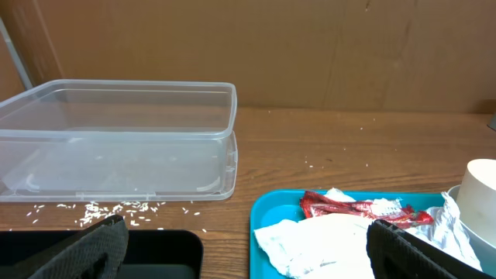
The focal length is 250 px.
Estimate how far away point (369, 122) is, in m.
0.56
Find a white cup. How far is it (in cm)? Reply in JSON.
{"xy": [476, 198], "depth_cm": 24.8}
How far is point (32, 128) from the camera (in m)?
0.38
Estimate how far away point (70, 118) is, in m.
0.46
